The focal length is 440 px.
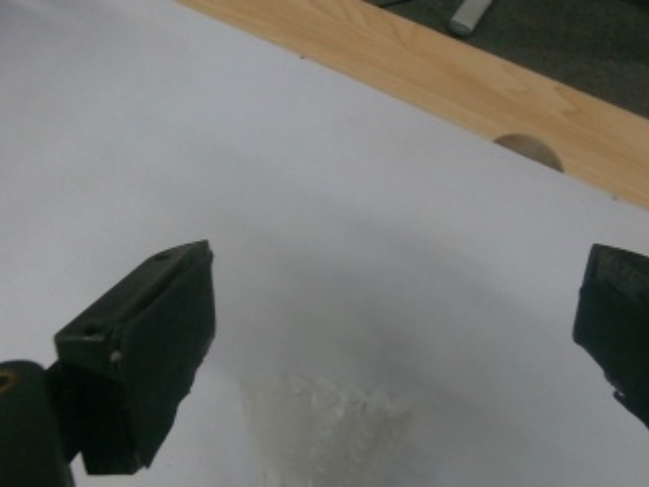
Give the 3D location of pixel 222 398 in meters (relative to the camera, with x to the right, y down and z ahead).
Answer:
(-0.042, 0.065, 0.186)

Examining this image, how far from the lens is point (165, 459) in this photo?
0.176 m

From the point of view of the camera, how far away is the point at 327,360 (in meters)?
0.195

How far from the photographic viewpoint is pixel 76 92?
0.253m

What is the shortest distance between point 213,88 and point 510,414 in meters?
0.231

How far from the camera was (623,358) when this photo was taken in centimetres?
7.6

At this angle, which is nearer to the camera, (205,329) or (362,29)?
(205,329)

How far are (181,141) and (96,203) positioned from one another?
5.4cm

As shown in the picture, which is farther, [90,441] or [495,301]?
[495,301]

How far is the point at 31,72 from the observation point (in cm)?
25.7

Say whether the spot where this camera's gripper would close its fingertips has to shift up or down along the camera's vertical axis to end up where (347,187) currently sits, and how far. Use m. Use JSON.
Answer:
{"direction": "up", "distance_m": 0.036}

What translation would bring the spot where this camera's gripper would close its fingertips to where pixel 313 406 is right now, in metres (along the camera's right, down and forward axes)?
(-0.020, 0.062, 0.074)

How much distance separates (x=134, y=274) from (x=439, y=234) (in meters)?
0.175

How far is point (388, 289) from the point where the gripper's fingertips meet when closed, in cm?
10.2

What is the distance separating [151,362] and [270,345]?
0.426ft

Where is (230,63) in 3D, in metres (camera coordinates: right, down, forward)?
(-0.056, -0.108, 0.268)

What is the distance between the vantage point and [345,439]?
0.181m

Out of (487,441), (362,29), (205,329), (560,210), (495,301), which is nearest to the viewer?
(205,329)

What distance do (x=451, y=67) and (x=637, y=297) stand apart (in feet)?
0.887

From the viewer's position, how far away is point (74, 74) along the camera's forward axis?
0.848 feet

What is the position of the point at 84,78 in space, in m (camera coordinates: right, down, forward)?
(-0.136, -0.094, 0.257)

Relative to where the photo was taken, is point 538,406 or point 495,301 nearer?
point 538,406

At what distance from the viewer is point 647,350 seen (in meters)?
0.070

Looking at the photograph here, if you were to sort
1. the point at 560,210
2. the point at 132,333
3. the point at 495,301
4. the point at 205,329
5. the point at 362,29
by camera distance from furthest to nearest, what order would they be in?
the point at 362,29
the point at 560,210
the point at 495,301
the point at 205,329
the point at 132,333

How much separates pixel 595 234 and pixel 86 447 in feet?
0.813

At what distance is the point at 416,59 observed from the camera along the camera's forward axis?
30.7 centimetres

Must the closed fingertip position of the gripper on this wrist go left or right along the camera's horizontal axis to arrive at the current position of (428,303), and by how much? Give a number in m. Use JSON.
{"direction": "right", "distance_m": 0.035}
